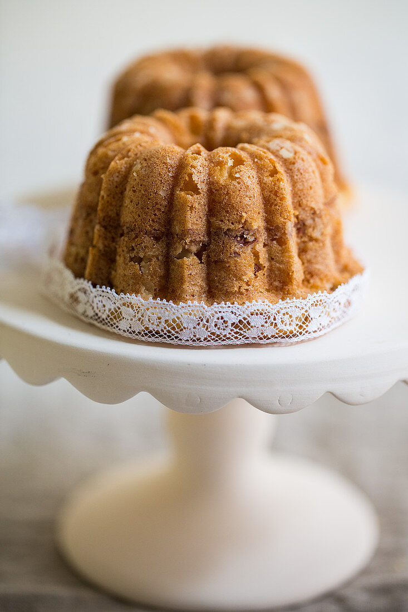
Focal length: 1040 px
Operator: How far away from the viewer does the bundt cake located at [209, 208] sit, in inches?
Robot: About 14.2 inches.
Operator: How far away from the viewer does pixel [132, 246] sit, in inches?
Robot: About 14.4 inches.
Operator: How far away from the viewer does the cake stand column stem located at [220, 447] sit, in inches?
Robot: About 18.1 inches.
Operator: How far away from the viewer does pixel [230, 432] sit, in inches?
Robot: About 17.8 inches.
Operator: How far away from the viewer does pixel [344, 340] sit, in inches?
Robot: About 14.1 inches.
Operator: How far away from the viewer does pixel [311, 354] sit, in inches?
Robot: About 13.7 inches.
